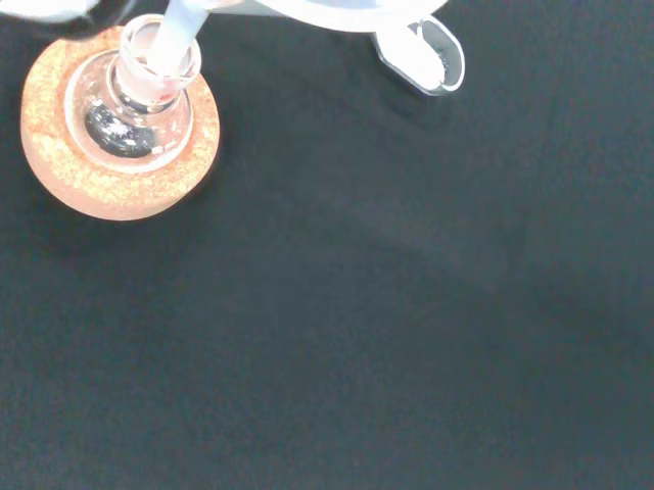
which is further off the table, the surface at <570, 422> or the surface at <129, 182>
The surface at <129, 182>.
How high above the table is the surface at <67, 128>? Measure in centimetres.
2.7 cm.
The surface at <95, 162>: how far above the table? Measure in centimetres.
2.9 cm.
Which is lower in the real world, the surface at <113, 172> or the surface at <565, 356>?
The surface at <565, 356>.
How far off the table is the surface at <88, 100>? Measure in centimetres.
3.3 cm.
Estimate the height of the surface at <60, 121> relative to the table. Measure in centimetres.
2.6 cm.
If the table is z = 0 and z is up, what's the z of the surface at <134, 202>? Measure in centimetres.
2.9 cm.
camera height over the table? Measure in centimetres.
28.7 cm.
